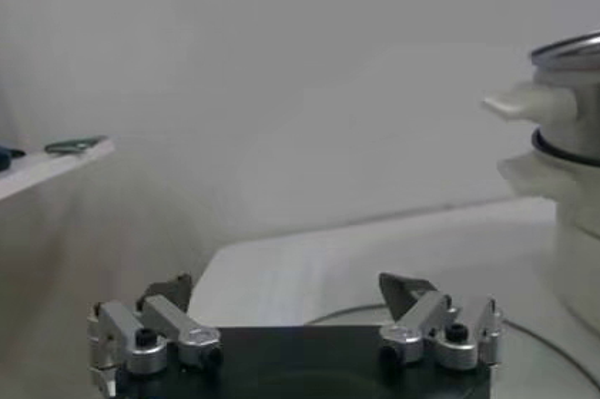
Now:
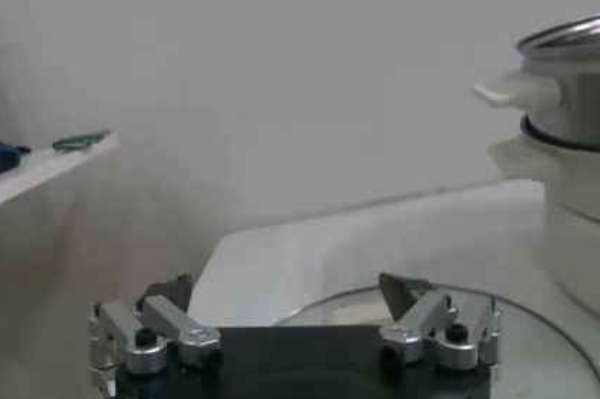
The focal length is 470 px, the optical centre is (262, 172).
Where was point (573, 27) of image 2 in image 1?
[589, 40]
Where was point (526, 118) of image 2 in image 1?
[538, 133]
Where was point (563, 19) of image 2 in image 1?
[576, 33]
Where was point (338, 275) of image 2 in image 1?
[337, 292]
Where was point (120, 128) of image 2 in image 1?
[117, 134]
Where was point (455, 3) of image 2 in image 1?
[464, 13]
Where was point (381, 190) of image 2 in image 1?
[384, 203]
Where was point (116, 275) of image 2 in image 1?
[110, 284]
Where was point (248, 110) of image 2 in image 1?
[249, 118]
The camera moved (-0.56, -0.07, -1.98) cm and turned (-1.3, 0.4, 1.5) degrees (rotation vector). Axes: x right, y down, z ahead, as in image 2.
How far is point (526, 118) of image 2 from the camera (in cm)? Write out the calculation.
Match in image 1: (538, 133)
Lens distortion: small
With the camera's turn undone = (538, 133) rotated by (1.3, -0.4, -1.5) degrees = (533, 115)
Disparity in x = 533 - 526 = 7 px, too small to triangulate
Depth ~ 42.3 cm
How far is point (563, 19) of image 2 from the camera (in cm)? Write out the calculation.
Match in image 1: (576, 33)
Lens distortion: small
With the camera's turn undone = (576, 33) rotated by (1.3, -0.4, -1.5) degrees = (570, 14)
Disparity in x = 570 - 563 = 7 px, too small to triangulate
Depth ~ 62.0 cm
